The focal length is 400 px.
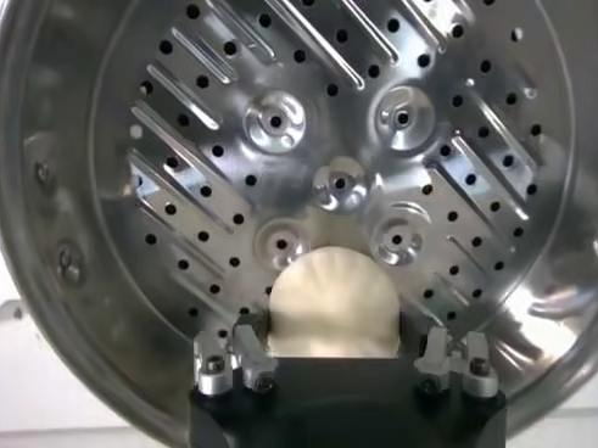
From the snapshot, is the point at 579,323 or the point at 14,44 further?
the point at 579,323

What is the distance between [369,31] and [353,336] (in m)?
0.166

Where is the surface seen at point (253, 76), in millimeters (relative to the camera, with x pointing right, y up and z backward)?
(-24, 80, -216)

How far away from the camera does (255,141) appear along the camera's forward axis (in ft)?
0.745

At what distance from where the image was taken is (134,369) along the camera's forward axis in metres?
0.206

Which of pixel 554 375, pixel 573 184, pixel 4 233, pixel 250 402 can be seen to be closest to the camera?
pixel 250 402

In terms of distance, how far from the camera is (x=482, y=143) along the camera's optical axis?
0.228 meters

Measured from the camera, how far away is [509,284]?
0.254 metres

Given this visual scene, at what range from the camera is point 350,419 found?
12.7 cm

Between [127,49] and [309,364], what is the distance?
0.583ft

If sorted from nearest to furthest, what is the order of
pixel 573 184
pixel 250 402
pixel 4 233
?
1. pixel 250 402
2. pixel 4 233
3. pixel 573 184

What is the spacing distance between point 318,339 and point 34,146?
167 millimetres

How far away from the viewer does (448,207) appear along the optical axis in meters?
0.239

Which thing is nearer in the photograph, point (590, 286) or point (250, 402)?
point (250, 402)

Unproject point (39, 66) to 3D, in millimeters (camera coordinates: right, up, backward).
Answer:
(-105, 64, -165)

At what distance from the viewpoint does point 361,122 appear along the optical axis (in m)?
0.224

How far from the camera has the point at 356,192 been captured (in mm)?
235

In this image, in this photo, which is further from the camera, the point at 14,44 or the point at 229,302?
the point at 229,302

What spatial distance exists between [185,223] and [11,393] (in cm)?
37.4

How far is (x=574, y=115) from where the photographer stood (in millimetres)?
218

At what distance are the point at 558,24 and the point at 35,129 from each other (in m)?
0.257

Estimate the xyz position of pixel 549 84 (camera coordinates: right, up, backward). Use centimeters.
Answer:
(14.1, 7.8, -21.7)

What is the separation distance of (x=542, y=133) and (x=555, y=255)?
0.074 metres
